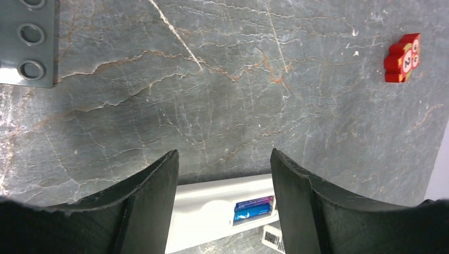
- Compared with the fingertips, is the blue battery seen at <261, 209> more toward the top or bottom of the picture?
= bottom
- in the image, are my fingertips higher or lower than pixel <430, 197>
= higher
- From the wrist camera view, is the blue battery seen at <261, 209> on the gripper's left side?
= nope
